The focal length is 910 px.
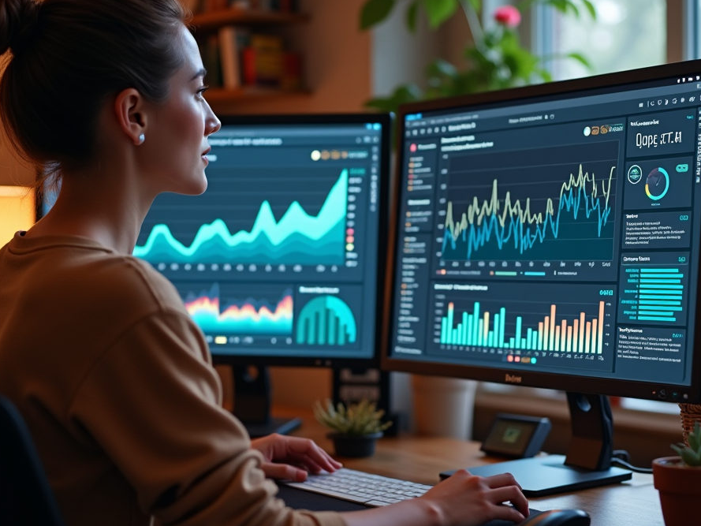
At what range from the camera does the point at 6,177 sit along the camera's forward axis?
2216 millimetres

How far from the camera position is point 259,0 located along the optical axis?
9.20 feet

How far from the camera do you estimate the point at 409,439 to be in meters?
1.73

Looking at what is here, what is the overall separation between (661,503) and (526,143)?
59cm

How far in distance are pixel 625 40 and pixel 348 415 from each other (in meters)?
1.39

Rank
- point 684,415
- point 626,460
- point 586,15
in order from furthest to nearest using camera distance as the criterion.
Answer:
point 586,15 > point 626,460 > point 684,415

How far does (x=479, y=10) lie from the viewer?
2.52 meters

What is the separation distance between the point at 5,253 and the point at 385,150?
30.5 inches

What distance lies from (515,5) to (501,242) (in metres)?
1.44

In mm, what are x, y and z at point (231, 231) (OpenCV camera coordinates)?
(-226, -60, 1724)

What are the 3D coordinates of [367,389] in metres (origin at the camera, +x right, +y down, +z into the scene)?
(0.03, 0.25, 1.79)

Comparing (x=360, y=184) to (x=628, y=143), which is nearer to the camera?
(x=628, y=143)

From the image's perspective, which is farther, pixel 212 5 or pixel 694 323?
pixel 212 5

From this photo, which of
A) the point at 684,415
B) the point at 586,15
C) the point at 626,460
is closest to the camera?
the point at 684,415

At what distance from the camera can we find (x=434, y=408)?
5.88 ft

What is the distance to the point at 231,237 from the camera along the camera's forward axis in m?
1.72

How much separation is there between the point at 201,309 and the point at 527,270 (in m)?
0.66

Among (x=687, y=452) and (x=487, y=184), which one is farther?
(x=487, y=184)

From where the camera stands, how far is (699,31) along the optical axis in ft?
7.30

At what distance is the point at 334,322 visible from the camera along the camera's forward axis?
1.66 metres

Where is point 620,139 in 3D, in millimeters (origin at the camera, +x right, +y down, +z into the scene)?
(377, -173, 1268)

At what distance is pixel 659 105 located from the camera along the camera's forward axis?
1226 mm

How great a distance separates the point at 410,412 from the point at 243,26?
1.38 metres
